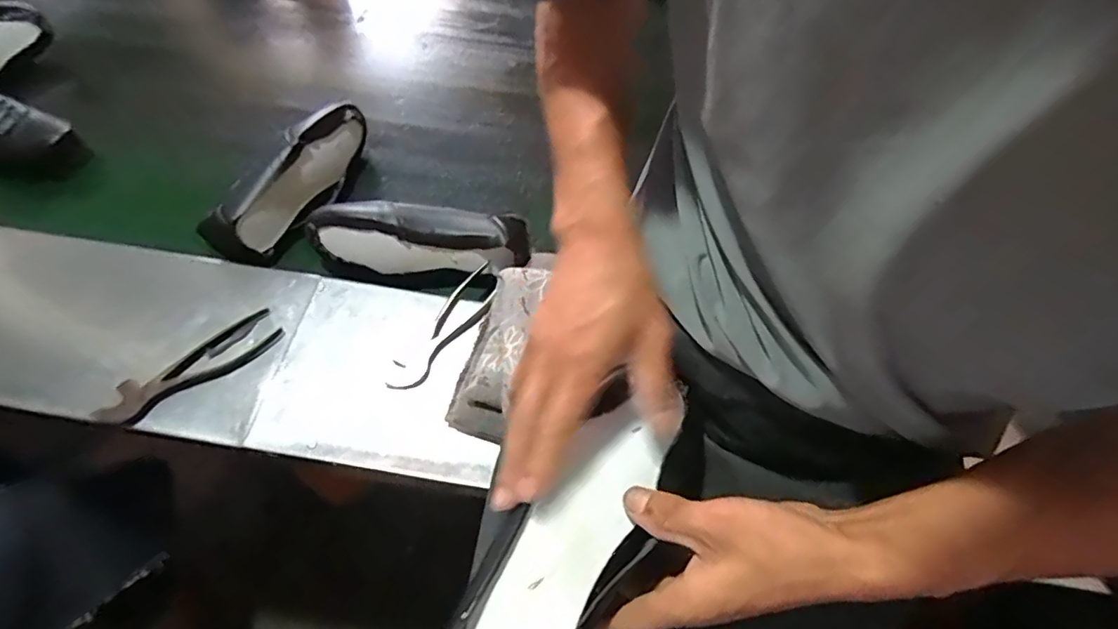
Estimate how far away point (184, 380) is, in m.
0.606
